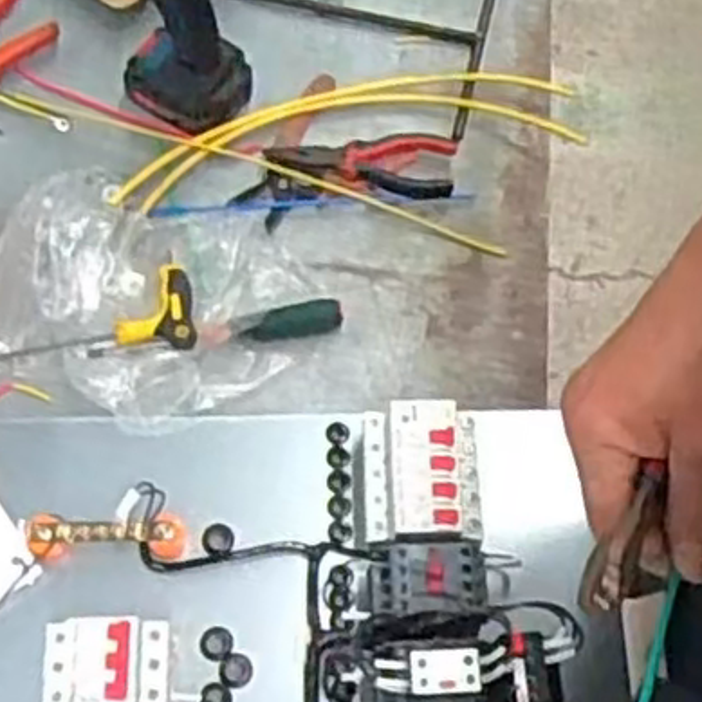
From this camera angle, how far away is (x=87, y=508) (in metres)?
0.788

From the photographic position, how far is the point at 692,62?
1.695 metres

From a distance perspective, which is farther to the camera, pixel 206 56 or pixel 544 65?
pixel 544 65

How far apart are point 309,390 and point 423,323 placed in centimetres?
10.3

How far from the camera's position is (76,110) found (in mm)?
903

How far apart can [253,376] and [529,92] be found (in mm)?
328

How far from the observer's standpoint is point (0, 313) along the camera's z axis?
2.766 ft

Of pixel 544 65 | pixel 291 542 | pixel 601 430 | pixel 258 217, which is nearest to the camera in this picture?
pixel 601 430

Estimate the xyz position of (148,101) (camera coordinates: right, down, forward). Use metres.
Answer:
(-0.161, -0.198, 0.902)

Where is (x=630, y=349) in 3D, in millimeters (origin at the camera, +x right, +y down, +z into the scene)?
(116, -1, 475)

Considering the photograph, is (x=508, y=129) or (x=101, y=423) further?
(x=508, y=129)

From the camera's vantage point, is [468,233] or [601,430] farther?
[468,233]

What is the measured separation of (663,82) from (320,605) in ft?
3.846

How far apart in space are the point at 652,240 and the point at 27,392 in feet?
3.231

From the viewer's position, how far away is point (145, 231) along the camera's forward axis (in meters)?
0.868

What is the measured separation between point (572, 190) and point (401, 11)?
698mm

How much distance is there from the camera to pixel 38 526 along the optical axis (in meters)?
0.755

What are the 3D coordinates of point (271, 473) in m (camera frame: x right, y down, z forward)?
(-0.056, 0.087, 0.808)

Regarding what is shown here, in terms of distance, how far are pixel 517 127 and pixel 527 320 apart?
0.554 feet

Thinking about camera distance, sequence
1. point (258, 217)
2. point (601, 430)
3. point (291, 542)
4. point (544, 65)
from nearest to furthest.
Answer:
point (601, 430) → point (291, 542) → point (258, 217) → point (544, 65)

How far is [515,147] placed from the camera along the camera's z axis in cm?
92.1

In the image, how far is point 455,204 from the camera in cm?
89.2

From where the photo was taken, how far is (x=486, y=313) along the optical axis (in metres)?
0.866
